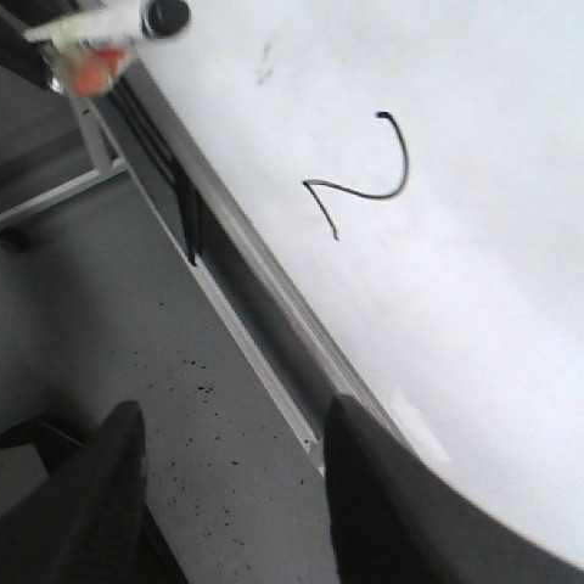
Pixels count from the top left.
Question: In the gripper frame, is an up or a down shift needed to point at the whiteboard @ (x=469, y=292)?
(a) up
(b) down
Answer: b

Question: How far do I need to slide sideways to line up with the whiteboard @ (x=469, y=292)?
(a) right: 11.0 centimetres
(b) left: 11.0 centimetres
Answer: a

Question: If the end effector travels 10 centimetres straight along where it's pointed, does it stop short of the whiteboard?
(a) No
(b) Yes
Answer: b

